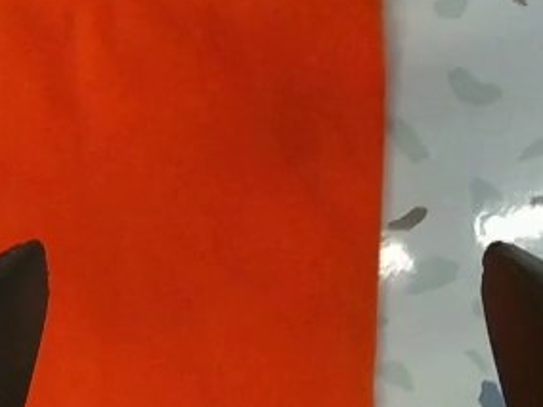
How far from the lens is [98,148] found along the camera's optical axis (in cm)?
26.6

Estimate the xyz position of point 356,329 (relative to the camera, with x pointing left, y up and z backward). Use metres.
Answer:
(-0.030, -0.045, -0.271)

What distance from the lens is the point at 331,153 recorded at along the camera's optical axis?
25.4 centimetres

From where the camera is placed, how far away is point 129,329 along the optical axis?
28.6cm

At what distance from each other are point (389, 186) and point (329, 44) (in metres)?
0.052

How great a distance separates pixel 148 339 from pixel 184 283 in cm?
2.8

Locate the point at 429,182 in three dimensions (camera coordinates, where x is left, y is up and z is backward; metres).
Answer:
(-0.053, 0.007, -0.253)

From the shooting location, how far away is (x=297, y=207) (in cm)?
26.1

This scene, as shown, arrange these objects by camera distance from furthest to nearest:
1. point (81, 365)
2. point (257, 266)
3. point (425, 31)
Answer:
1. point (81, 365)
2. point (257, 266)
3. point (425, 31)

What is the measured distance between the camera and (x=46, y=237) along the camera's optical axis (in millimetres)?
281

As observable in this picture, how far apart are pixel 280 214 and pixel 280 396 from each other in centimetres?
7.1

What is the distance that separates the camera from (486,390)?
27.3 cm

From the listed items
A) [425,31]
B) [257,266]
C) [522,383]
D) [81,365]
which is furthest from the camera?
[81,365]

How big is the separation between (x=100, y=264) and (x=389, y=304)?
0.107 meters

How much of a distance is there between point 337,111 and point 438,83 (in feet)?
0.112

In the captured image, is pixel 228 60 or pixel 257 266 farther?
pixel 257 266

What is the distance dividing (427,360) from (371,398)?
25 millimetres

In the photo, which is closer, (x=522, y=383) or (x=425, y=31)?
(x=522, y=383)

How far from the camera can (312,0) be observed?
0.783 feet

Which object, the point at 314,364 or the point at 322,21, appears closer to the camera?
the point at 322,21

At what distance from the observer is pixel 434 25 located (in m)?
0.238

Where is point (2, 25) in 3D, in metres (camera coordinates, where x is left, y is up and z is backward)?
(0.093, 0.062, -0.257)

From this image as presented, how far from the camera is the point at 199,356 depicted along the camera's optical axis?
0.934ft
